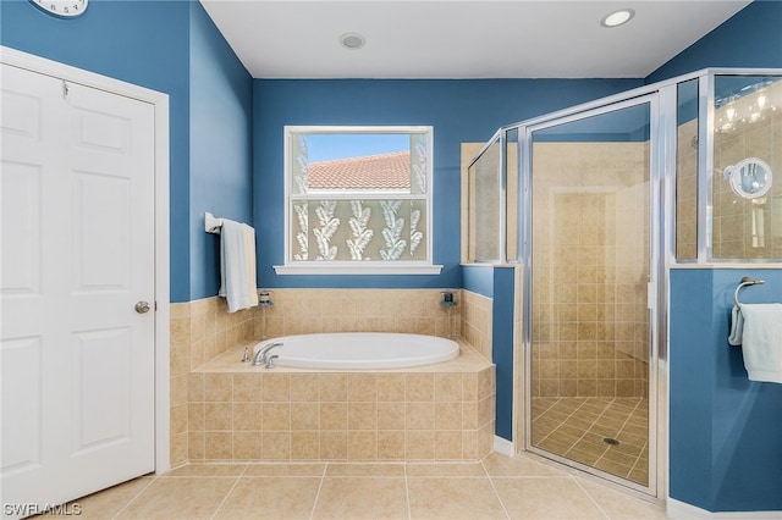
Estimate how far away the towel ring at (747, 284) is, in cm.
156.2
